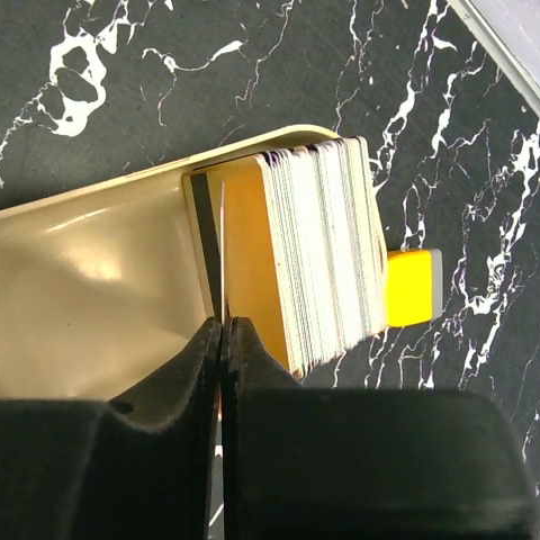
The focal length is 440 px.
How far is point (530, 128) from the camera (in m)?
0.33
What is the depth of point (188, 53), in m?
0.20
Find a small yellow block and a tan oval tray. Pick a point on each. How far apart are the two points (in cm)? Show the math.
Small yellow block: at (413, 287), depth ≈ 25.5 cm
Tan oval tray: at (57, 305), depth ≈ 18.0 cm
Offset in the image plane ≈ 17.3 cm
Depth offset = 25.5 - 18.0 = 7.5 cm
Distance = √(offset in the image plane² + depth offset²) = √(17.3² + 7.5²) = 18.9 cm
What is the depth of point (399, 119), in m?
0.27
